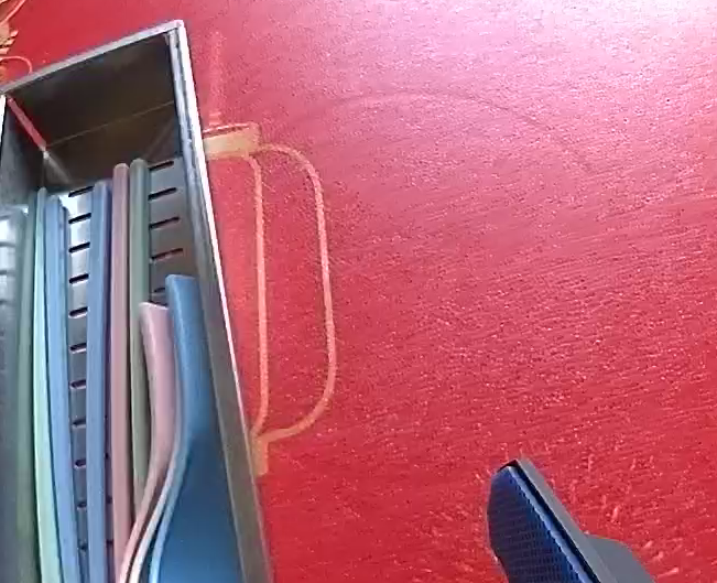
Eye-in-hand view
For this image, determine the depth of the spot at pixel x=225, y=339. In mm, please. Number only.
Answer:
198
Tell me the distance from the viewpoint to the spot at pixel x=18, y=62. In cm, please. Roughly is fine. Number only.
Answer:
35
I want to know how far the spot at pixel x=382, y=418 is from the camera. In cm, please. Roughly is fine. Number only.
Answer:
22
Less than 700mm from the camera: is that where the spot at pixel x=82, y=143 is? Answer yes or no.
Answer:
Yes.
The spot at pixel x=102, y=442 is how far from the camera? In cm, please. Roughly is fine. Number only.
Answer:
23
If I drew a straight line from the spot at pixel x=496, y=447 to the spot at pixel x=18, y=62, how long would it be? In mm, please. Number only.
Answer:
331
